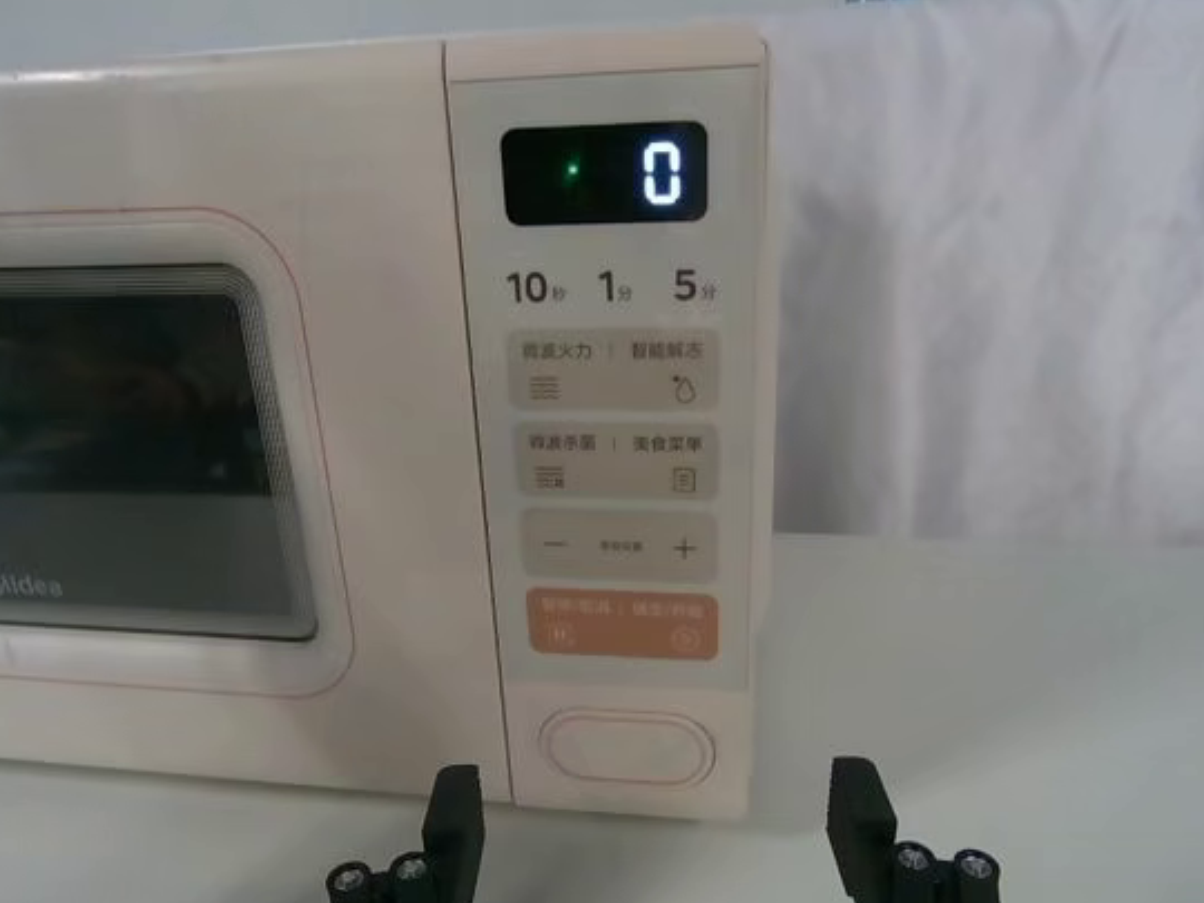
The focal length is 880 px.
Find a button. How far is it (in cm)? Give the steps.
Position in the image: (627, 748)
Endpoints: (540, 743), (714, 751)
Span in the image = √((714 − 540)² + (751 − 743)²) = 174 px
True span ≈ 5.8 cm
Distance = focal length × true span ÷ span in the image = 880 × 5.8 ÷ 174 = 29.3 cm
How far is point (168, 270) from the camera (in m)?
0.25
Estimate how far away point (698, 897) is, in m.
0.28
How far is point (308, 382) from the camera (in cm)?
25.9
